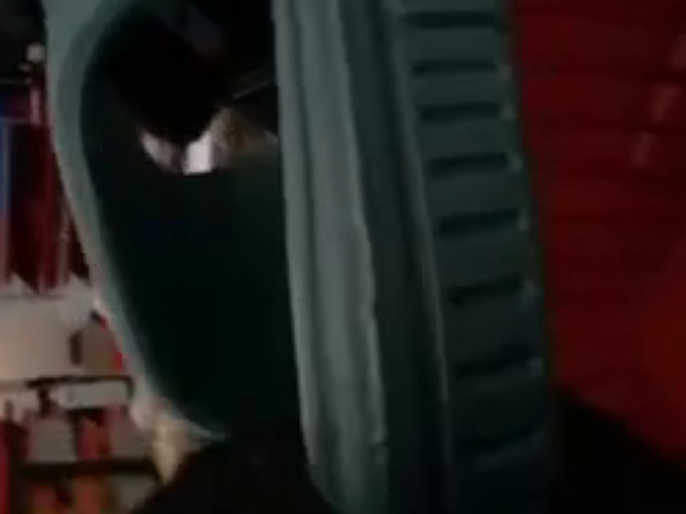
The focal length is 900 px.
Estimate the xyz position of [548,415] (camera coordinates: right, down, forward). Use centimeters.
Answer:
(1.7, 1.3, 7.7)

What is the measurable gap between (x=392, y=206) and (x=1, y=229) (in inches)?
240.61

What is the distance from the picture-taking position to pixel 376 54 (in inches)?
3.06

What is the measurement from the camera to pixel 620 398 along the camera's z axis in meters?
0.60

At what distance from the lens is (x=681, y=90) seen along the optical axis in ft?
1.68

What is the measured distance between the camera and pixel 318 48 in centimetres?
7.9

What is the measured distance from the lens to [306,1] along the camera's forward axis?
3.17 inches

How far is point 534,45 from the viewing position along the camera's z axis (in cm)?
46.9

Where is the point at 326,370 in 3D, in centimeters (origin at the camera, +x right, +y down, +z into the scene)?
(-0.1, 1.0, 7.7)

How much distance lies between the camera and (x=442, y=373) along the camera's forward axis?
0.07m

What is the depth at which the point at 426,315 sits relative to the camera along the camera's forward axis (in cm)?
7.5

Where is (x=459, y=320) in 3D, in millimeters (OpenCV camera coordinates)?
(10, 5, 74)

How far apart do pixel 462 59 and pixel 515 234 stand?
0.053 ft

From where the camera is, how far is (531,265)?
7.7 centimetres

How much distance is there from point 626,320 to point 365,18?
1.914 ft

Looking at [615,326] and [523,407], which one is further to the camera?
[615,326]

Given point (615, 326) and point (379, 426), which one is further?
point (615, 326)

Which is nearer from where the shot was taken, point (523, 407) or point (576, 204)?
point (523, 407)

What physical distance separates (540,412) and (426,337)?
1.2cm

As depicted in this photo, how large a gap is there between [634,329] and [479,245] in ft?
1.92

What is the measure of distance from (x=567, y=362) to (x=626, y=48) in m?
0.22
